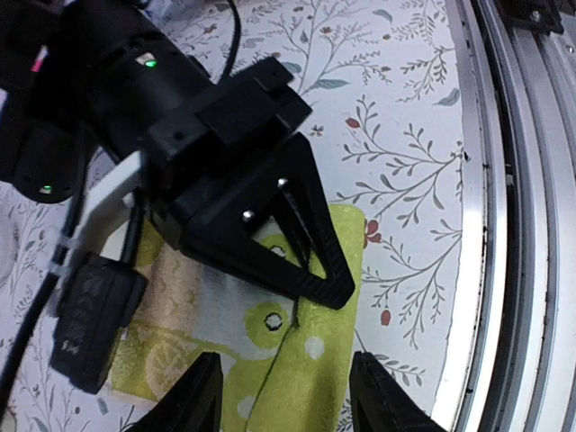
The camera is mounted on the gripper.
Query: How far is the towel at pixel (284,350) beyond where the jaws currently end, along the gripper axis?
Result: 30 mm.
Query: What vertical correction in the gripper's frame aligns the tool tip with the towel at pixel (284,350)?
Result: 29 mm down.
